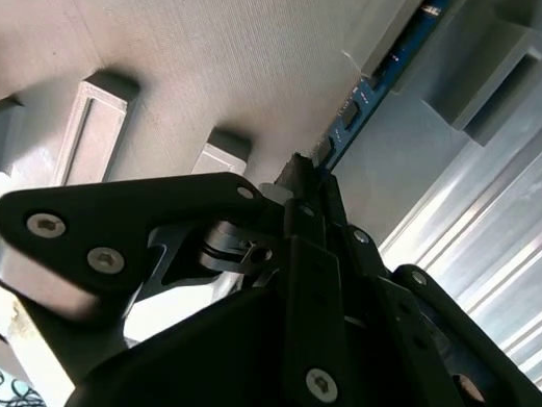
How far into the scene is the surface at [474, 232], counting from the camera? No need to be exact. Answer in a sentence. The depth is 19 cm.
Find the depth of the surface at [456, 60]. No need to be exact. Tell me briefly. 14 cm or so.
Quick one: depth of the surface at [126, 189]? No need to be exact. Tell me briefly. Around 10 cm.
